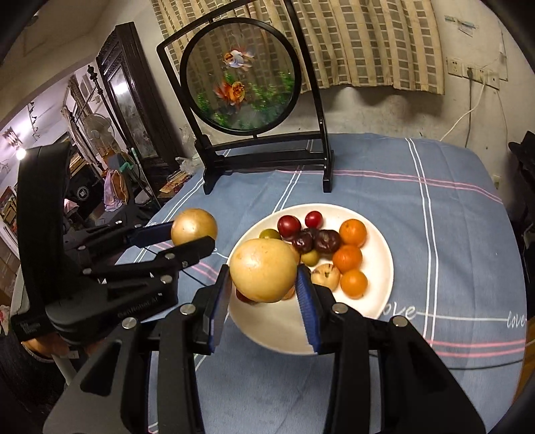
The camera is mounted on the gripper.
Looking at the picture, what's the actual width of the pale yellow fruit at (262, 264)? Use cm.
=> I'd put it at 4 cm.
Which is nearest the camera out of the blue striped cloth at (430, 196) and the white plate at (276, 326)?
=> It's the white plate.
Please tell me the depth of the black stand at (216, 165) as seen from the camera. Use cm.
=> Its depth is about 60 cm.
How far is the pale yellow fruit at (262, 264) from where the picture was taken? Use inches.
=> 4 in.
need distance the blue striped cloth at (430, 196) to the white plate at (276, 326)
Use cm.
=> The distance is about 37 cm.
